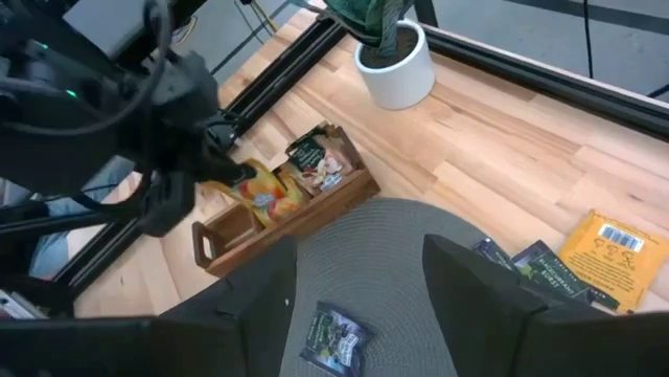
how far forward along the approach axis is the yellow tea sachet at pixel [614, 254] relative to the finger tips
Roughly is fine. The fingertips would draw even with the yellow tea sachet at pixel [614, 254] after a forward move of 16cm.
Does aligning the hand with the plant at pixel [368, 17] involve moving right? Yes
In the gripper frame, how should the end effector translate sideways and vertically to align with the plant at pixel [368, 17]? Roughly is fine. To line the gripper up with the plant at pixel [368, 17] in its own frame, it should move 3cm right and 10cm up.
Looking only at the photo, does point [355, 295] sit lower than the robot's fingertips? Yes.
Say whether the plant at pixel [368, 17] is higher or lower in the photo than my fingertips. The plant at pixel [368, 17] is higher in the photo.
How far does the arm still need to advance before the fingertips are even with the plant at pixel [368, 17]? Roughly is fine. Along the gripper's pointing direction, the plant at pixel [368, 17] lies ahead of the fingertips by 33cm.
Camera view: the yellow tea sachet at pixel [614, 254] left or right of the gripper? To grasp the yellow tea sachet at pixel [614, 254], the jaws have to slide right.
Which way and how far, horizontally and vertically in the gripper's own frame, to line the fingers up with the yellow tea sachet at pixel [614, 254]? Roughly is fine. To line the gripper up with the yellow tea sachet at pixel [614, 254] in its own frame, it should move 24cm right and 10cm down.
